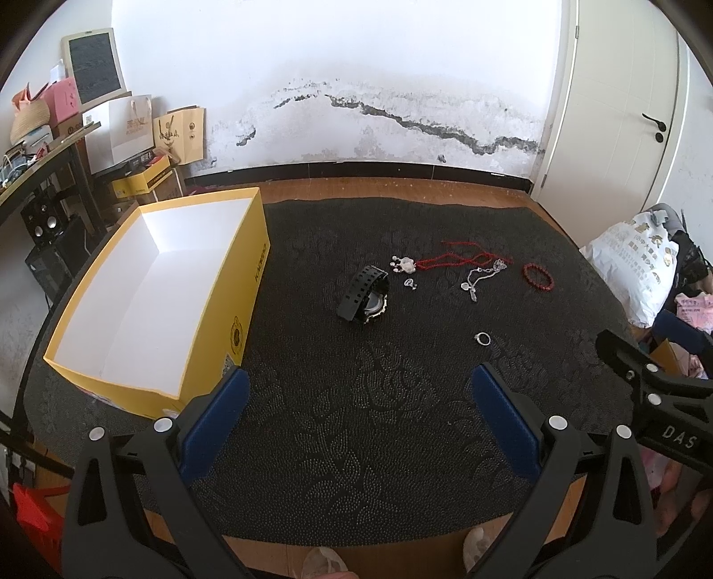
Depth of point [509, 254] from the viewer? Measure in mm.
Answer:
452 millimetres or so.
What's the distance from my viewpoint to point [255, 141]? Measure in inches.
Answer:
55 inches.
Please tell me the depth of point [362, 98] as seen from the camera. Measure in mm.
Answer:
1285 millimetres or so.
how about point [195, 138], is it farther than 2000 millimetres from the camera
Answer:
no
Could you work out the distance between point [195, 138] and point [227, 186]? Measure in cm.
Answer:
Straight line: 42 centimetres.
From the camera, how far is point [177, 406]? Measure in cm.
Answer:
The depth is 16 centimetres.
